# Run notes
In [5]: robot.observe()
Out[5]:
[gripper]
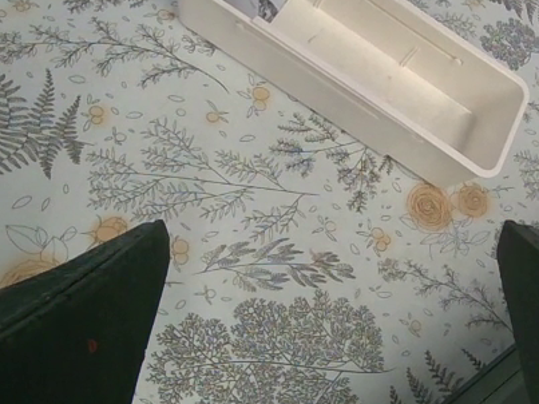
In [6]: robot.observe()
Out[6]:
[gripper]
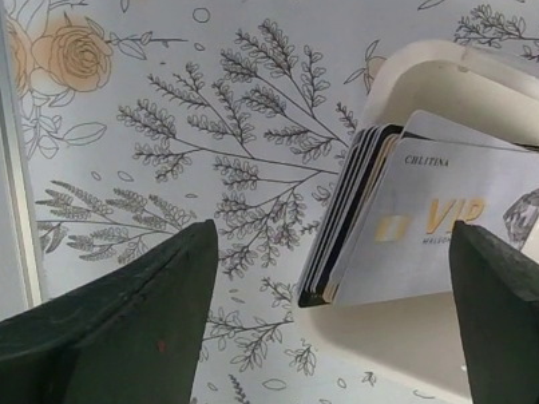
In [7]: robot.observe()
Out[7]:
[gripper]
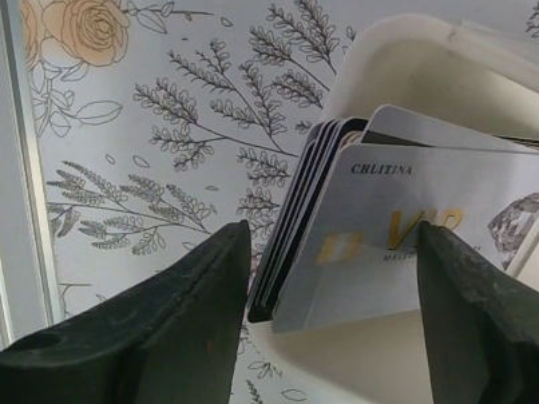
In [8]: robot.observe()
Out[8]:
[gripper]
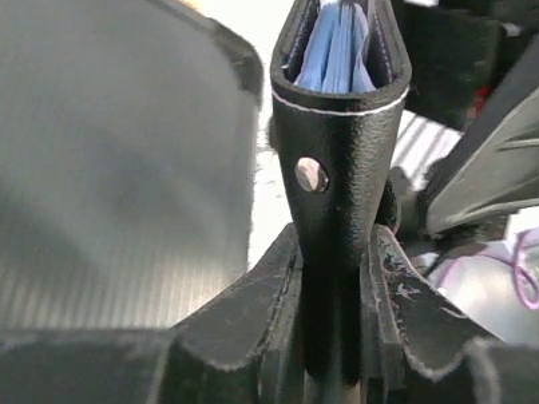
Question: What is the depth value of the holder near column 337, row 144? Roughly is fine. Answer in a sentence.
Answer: Seen from the camera, the holder near column 337, row 144 lies at a depth of 9 cm.

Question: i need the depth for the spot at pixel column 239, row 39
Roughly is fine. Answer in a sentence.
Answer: From the viewpoint of this photo, the spot at pixel column 239, row 39 is 37 cm away.

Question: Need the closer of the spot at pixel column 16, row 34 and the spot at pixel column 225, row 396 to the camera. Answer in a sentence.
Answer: Of the spot at pixel column 225, row 396 and the spot at pixel column 16, row 34, the one nearer the lens is the spot at pixel column 225, row 396.

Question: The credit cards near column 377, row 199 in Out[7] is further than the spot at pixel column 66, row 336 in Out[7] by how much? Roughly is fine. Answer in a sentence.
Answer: The distance from the camera to the credit cards near column 377, row 199 in Out[7] exceeds that to the spot at pixel column 66, row 336 in Out[7] by 4 cm.

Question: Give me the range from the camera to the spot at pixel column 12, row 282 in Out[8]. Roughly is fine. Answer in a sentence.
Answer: The distance from the camera to the spot at pixel column 12, row 282 in Out[8] is 24 cm.

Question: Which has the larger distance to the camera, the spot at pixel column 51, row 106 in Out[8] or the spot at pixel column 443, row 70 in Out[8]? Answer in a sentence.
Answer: Between the spot at pixel column 51, row 106 in Out[8] and the spot at pixel column 443, row 70 in Out[8], the one lying at greater depth is the spot at pixel column 51, row 106 in Out[8].

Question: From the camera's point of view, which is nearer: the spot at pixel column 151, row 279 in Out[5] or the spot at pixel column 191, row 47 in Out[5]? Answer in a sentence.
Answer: Comparing the spot at pixel column 151, row 279 in Out[5] with the spot at pixel column 191, row 47 in Out[5], the nearer to the camera is the spot at pixel column 151, row 279 in Out[5].

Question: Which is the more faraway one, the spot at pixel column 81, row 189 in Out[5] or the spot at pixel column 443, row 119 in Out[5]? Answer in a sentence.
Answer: Comparing how far the spot at pixel column 81, row 189 in Out[5] and the spot at pixel column 443, row 119 in Out[5] are from the camera, the farther is the spot at pixel column 443, row 119 in Out[5].

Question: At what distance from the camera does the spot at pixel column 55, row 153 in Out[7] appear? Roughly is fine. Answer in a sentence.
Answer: The distance from the camera to the spot at pixel column 55, row 153 in Out[7] comes out to 23 cm.

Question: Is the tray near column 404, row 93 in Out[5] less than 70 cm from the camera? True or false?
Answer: true

